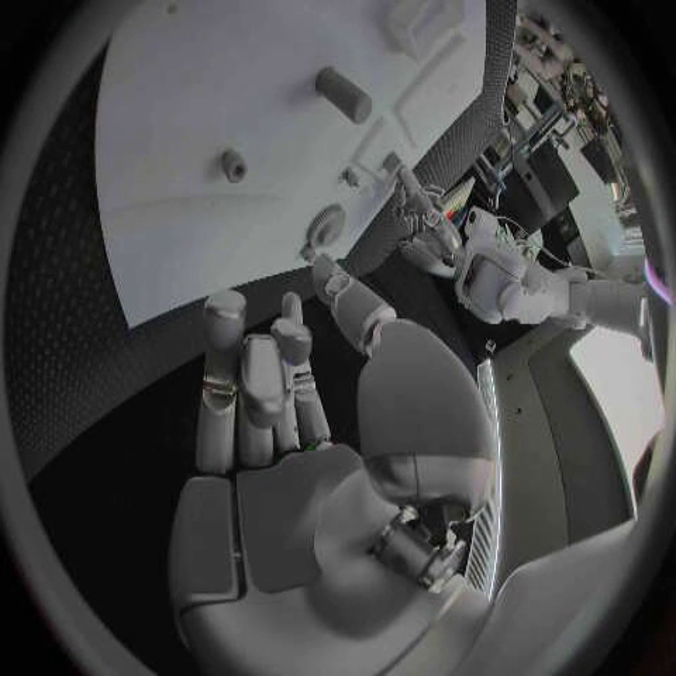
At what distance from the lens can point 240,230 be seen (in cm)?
15.3

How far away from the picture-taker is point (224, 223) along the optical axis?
0.438ft

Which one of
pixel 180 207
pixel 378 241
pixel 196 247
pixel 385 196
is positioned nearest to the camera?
pixel 180 207

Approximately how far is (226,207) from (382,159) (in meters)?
0.191

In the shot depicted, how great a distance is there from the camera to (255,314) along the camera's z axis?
0.320 m

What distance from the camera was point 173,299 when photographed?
0.149 m

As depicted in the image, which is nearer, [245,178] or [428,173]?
[245,178]

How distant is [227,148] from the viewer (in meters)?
0.082

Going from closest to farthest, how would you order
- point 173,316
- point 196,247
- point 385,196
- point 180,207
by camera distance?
point 180,207 < point 196,247 < point 173,316 < point 385,196

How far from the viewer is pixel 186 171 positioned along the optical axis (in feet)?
0.242

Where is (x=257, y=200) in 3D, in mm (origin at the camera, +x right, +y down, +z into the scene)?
(-65, -94, 140)

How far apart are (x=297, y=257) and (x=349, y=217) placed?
0.097 metres

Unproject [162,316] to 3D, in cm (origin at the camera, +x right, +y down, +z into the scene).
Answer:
(-18.6, -1.8, 15.8)

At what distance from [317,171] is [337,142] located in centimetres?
2.9

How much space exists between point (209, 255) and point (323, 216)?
0.135 m

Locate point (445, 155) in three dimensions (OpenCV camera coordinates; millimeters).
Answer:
(245, -315, 297)

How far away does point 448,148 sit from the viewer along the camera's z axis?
277 mm

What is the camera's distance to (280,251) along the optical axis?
8.98 inches

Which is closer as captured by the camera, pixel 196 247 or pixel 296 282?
pixel 196 247

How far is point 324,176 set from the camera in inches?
6.61

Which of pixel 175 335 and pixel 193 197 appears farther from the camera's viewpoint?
pixel 175 335

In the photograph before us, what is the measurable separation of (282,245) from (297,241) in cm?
2.5

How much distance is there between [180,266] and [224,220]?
0.167 ft
